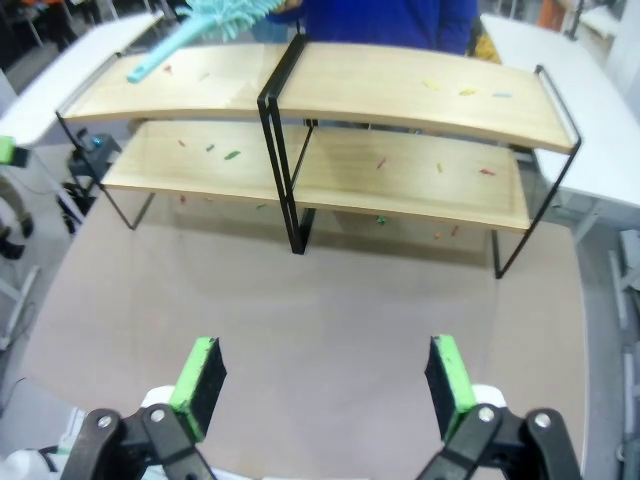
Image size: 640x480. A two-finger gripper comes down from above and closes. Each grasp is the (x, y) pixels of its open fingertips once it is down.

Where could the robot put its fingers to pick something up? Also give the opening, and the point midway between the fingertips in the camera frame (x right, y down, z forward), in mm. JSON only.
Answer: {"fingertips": [[270, 66], [309, 67]], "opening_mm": 60, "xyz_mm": [-44, -260, 475]}

